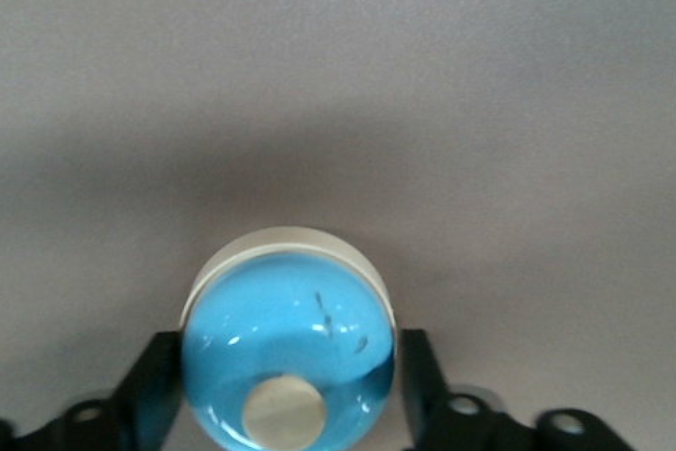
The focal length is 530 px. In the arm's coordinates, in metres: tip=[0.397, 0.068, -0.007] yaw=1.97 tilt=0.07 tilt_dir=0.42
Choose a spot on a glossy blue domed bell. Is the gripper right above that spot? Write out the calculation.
Glossy blue domed bell: at (289, 355)
Where the gripper would land: (289, 352)
Error right in the image ≈ 0.002 m
Error up in the image ≈ 0.021 m
Image right, in the arm's axes = (cos(yaw), sin(yaw)) = (cos(1.97), sin(1.97)) = (-0.389, 0.921)
Image up, in the arm's axes = (-sin(yaw), cos(yaw)) = (-0.921, -0.389)
Move = error right × image right + error up × image up = 0.002 × (-0.389, 0.921) + 0.021 × (-0.921, -0.389) = (-0.020, -0.006) m
Target = tip + move = (0.397, 0.068) + (-0.020, -0.006) = (0.377, 0.062) m
Length of the move = √((-0.020)² + (-0.006)²) = 0.021 m
Lined up (within 0.02 m)? 0.021 ≥ 0.02, so no
